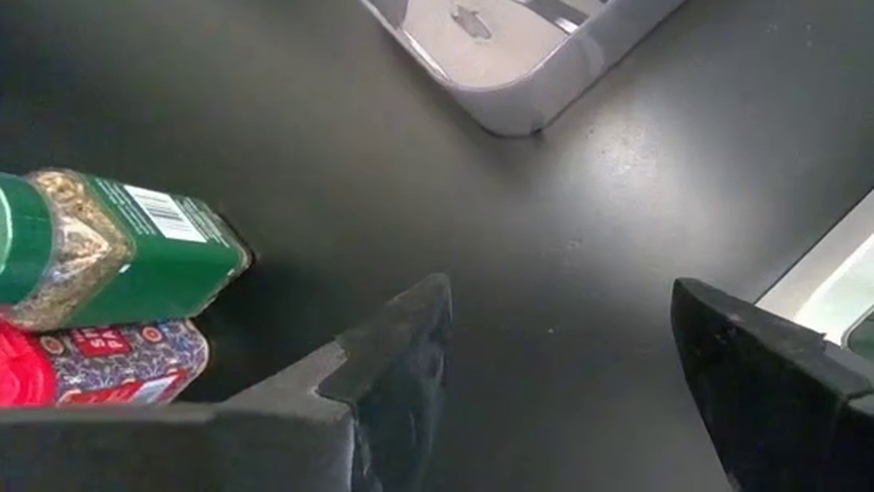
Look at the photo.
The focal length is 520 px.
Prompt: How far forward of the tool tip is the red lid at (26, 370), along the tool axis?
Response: 4.1 cm

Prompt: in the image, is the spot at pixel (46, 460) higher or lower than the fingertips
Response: lower

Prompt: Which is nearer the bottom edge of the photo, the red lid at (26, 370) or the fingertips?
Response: the red lid at (26, 370)

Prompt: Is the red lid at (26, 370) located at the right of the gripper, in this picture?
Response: no

